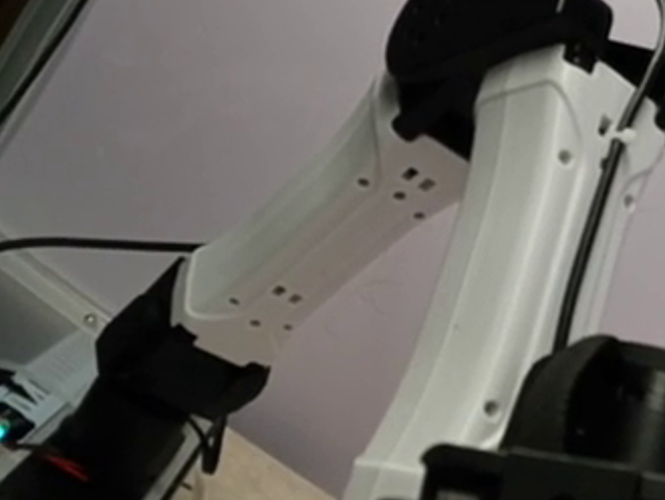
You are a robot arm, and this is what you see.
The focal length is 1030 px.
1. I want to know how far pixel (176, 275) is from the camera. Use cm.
58.0 cm.
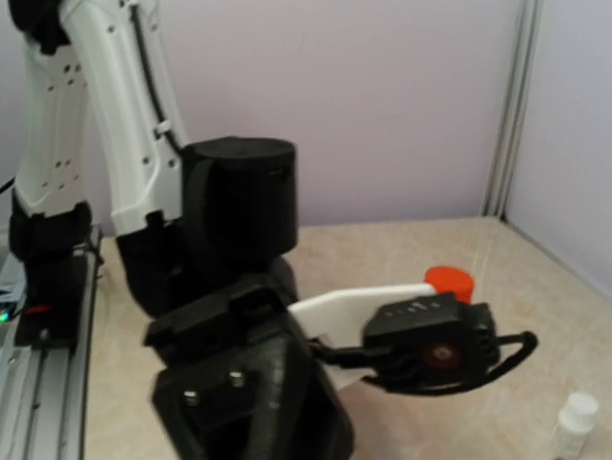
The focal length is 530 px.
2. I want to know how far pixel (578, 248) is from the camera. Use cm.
82.8 cm.
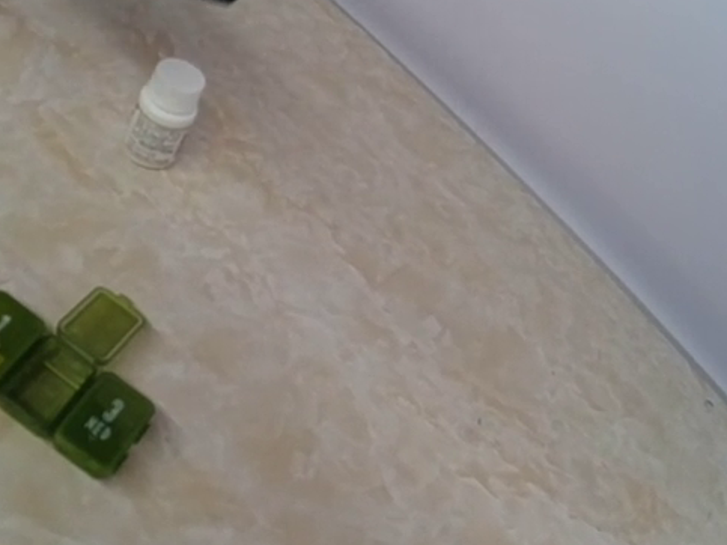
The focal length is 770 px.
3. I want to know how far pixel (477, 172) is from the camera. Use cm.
60.2 cm.
